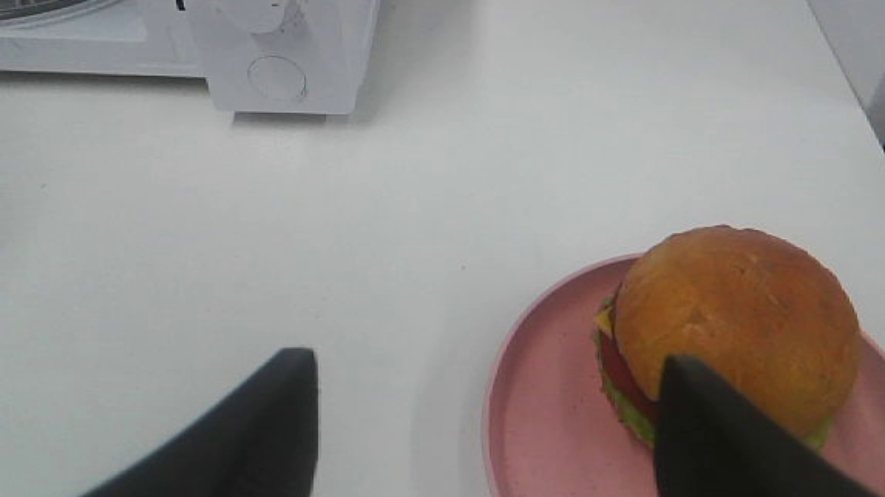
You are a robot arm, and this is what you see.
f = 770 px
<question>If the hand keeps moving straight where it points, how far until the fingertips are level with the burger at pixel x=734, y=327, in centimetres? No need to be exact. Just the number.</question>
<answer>15</answer>
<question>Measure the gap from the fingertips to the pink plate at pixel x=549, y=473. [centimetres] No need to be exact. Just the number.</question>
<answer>24</answer>
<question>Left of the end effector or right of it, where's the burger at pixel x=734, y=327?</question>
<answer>right</answer>
